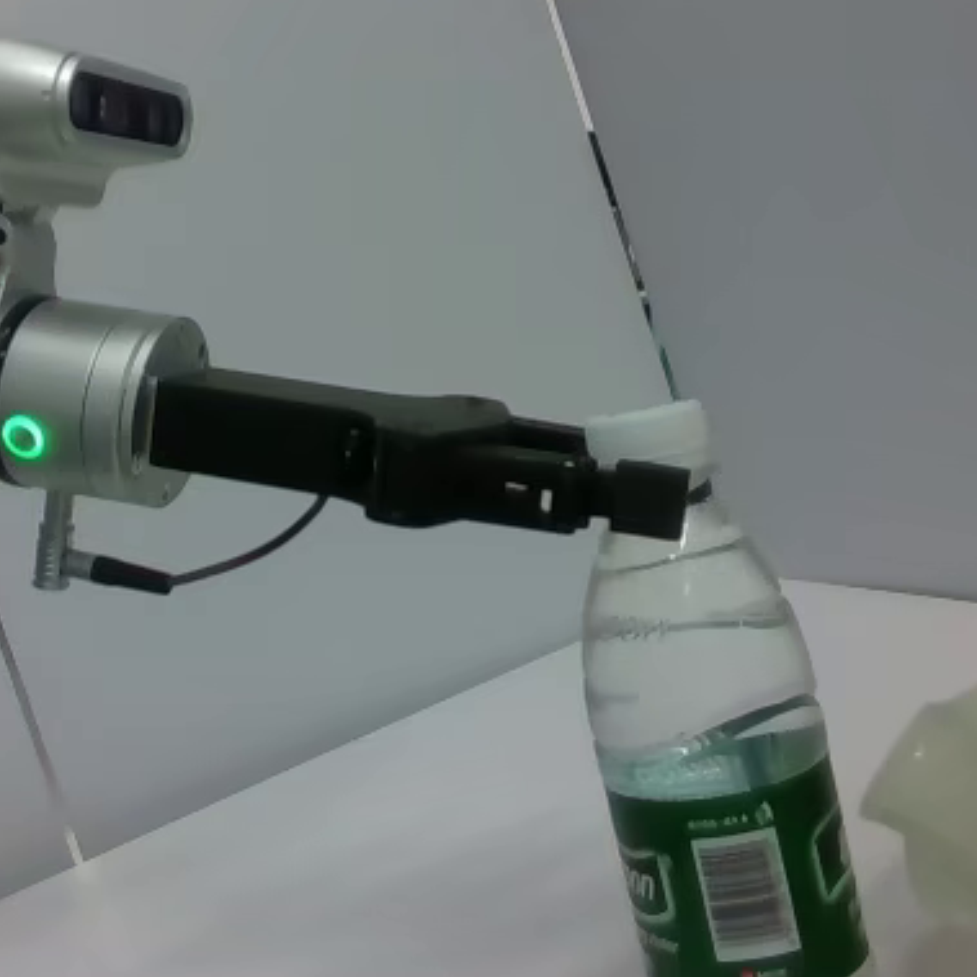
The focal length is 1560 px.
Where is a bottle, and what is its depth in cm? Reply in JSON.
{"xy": [707, 728], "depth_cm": 38.2}
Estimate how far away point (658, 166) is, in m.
0.866
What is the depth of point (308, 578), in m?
0.859
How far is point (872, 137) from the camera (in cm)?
71.0
